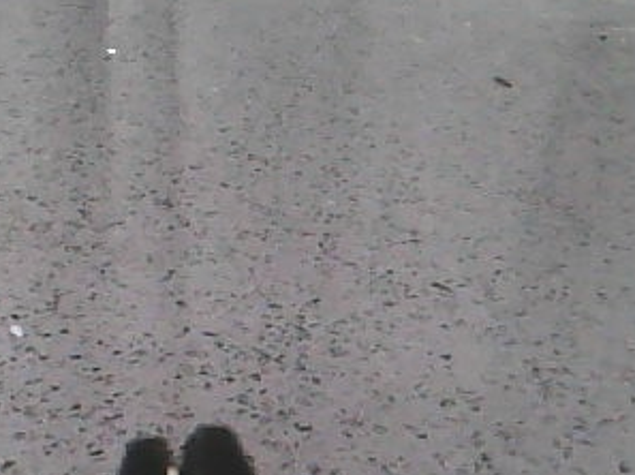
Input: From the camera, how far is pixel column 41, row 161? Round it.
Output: 33 cm.
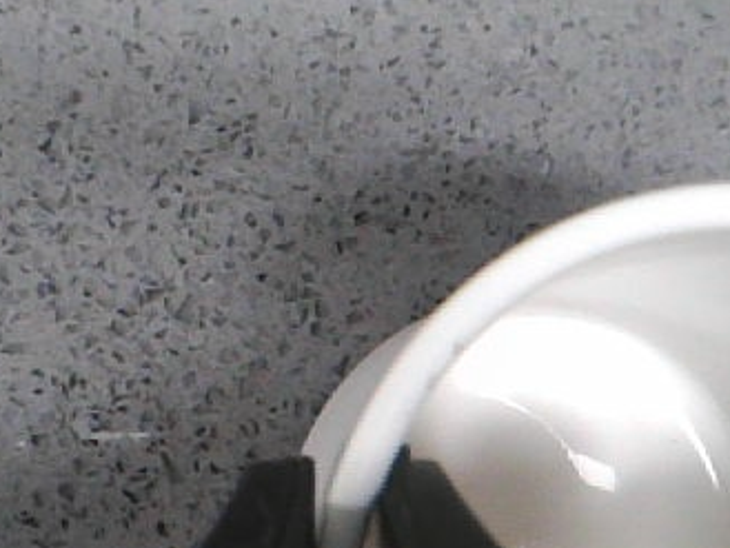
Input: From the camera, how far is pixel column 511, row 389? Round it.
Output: 17 cm.
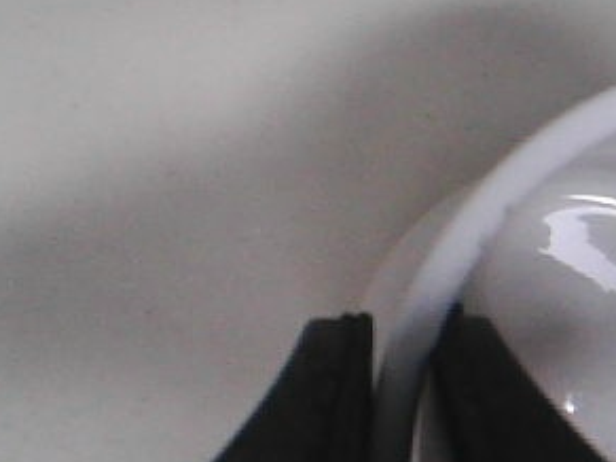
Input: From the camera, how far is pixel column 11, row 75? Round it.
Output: 18 cm.
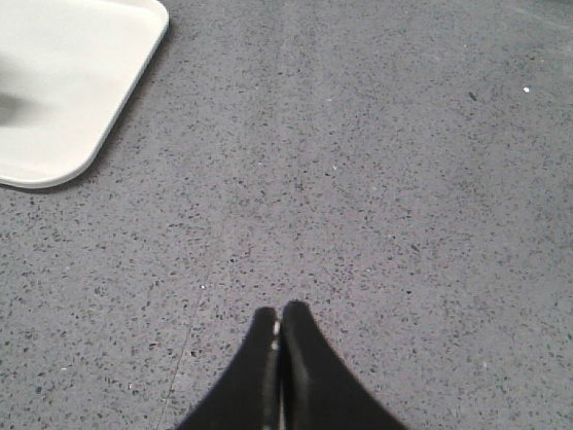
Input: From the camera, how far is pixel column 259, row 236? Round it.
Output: 32 cm.
